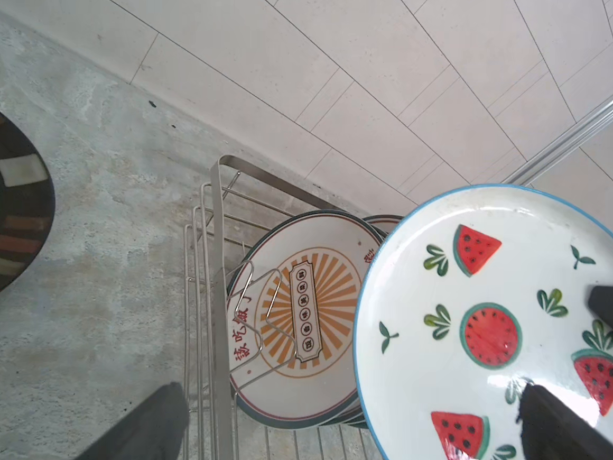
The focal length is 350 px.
What is the remaining forward travel for the fingers to reach the watermelon plate at <491, 278>, in millimeters? 148
How much left-right adjustment before the fingers are lined up with the sunburst plate at <299, 329>, in millimeters? Positive means left. +48
The sunburst plate at <299, 329> — how far ahead of the fingertips along the approach axis, in millimeters? 171
